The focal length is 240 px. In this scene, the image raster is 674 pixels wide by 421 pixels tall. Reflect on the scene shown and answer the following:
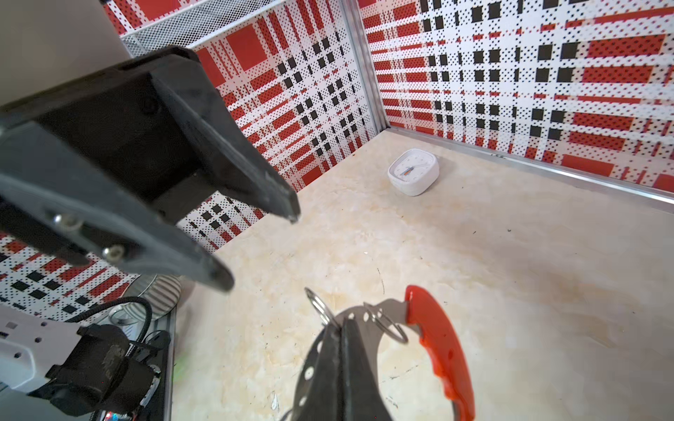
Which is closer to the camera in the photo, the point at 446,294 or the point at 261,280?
the point at 446,294

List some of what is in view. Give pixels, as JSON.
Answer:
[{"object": "keyring", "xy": [437, 346]}]

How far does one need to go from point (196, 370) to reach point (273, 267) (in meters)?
0.202

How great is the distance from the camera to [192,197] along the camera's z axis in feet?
0.444

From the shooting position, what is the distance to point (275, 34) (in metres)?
0.574

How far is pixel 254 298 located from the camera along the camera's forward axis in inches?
18.34

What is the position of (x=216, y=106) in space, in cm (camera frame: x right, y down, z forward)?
(-5.4, -4.0, 10.2)

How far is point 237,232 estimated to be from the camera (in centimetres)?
71.7

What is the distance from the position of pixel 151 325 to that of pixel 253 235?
0.272 meters

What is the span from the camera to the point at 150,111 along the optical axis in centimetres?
10.5

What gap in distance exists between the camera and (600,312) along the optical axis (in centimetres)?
26.4

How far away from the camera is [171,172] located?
124mm

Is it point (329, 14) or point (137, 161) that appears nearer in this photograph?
point (137, 161)

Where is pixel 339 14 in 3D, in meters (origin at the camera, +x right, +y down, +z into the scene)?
(-0.004, -0.478, 0.630)

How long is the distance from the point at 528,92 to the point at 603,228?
0.808 ft

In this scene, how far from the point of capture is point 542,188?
1.313ft

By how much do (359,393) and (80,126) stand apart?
12.7cm

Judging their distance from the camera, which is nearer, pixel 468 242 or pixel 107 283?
pixel 468 242
